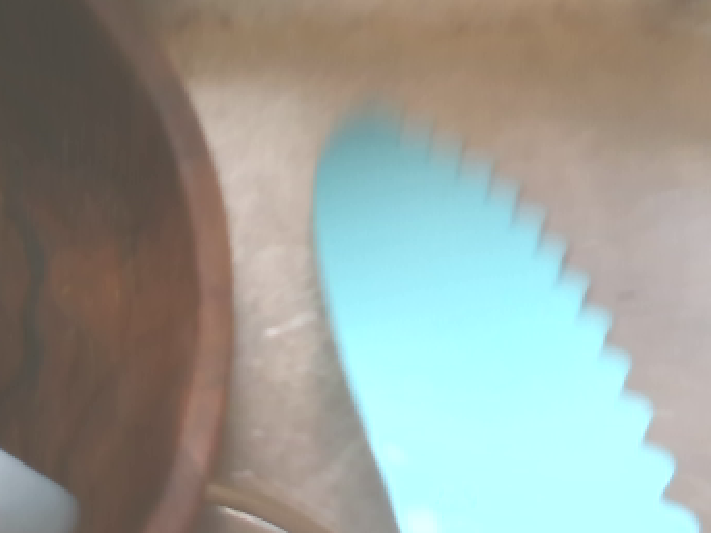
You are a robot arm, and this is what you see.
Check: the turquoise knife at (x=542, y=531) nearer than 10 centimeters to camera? no
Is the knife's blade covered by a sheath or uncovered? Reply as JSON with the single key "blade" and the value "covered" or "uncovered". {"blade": "uncovered"}
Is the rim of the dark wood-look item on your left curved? Yes, it's curved.
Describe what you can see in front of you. A turquoise knife with a serrated edge is seen close up over a beige-brown, slightly marked surface. To its left is part of a dark brown, wood-look round bowl, with a grey object at the lower-left corner and a brown curved rim at the bottom. The picture is rather blurry.
